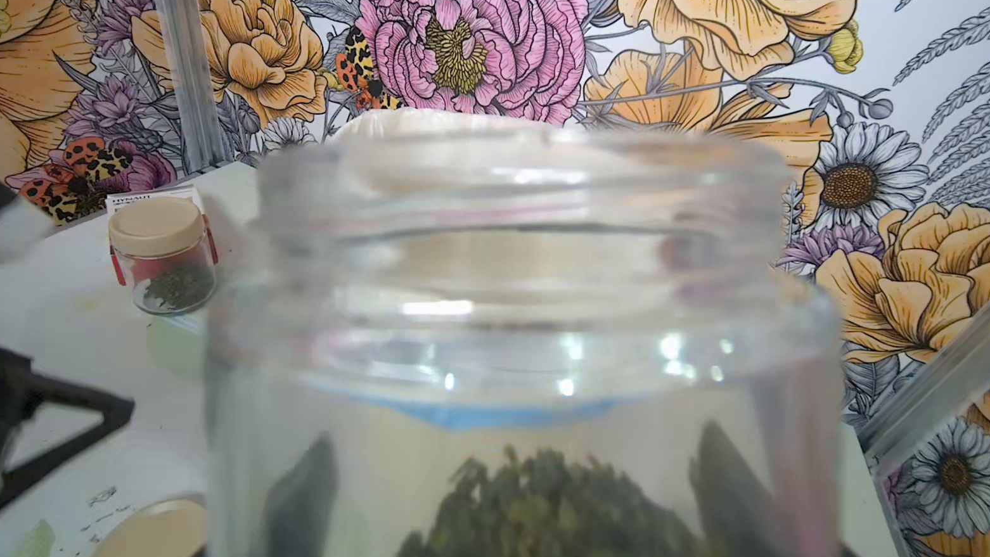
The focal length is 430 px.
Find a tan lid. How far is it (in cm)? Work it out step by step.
Pixel: (158, 225)
Edge pixels: (152, 197), (159, 256)
Size in pixels = √((159 − 152)² + (256 − 197)²) = 59 px
Actual size ≈ 6.6 cm
Depth = focal length × actual size / size in pixels = 430 × 6.6 / 59 = 48.1 cm
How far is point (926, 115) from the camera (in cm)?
44.6
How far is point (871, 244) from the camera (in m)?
0.515
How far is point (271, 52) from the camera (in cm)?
67.3
